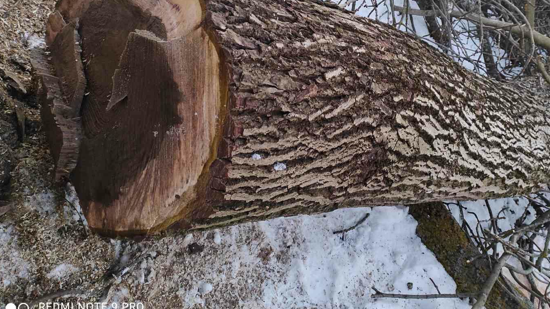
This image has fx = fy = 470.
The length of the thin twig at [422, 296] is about 33 cm.
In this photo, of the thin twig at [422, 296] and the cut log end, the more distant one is the thin twig.
